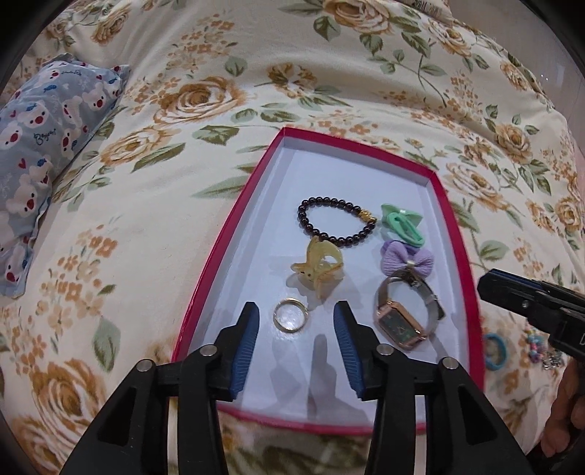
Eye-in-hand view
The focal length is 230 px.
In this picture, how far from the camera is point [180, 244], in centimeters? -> 18.8cm
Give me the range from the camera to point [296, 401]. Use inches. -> 4.7in
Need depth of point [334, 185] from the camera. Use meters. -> 0.236m
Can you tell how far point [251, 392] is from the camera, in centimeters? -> 11.9cm
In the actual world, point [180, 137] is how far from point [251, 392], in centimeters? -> 36.9cm
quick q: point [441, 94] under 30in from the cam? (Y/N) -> Y
